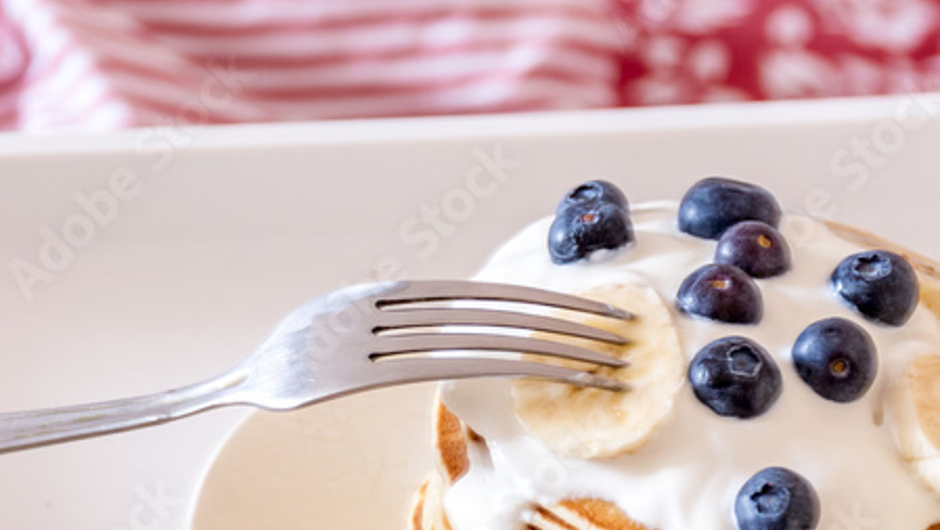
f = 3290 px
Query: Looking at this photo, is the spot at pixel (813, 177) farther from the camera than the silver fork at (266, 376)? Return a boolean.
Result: True
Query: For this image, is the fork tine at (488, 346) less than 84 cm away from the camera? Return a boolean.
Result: True
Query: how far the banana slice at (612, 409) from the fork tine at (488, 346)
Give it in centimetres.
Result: Going straight from the banana slice at (612, 409) to the fork tine at (488, 346) covers 2.6 cm.
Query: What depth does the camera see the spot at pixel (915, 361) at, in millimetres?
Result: The camera sees the spot at pixel (915, 361) at a depth of 617 mm.
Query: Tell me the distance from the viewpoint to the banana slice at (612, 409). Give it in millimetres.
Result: The depth of the banana slice at (612, 409) is 613 mm.
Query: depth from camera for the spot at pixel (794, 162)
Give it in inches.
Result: The estimated depth of the spot at pixel (794, 162) from the camera is 32.1 in.
